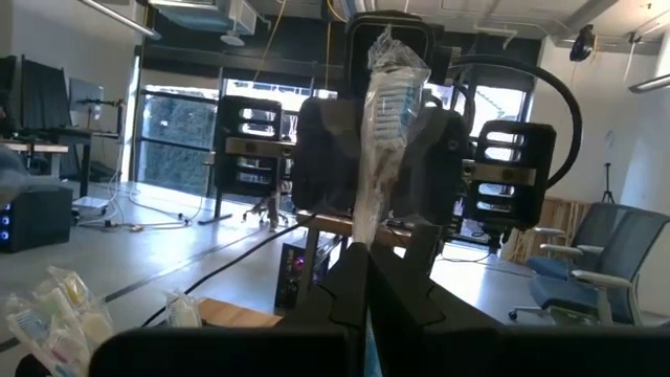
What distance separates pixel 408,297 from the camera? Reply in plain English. In camera coordinates, pixel 408,297 has a depth of 0.068 m.
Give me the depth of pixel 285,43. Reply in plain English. Relative to the camera, pixel 285,43 sits at a depth of 4.581 m.
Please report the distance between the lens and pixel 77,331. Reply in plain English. The distance between the lens and pixel 77,331 is 0.273 m.
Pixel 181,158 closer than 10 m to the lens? yes
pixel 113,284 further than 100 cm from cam yes
